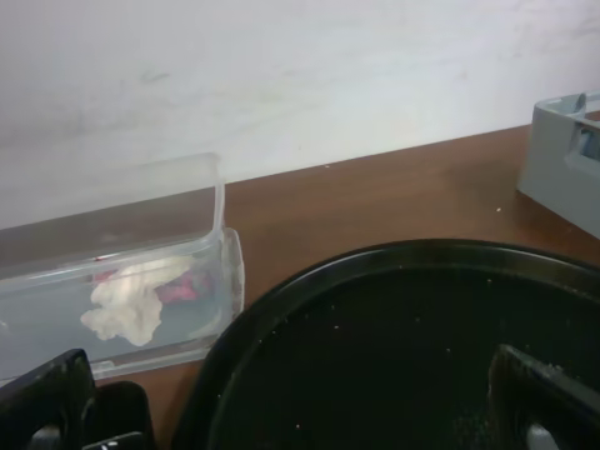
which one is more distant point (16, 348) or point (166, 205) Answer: point (166, 205)
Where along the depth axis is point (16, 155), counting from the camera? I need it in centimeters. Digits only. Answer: 54.7
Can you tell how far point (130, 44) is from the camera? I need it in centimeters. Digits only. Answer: 51.6
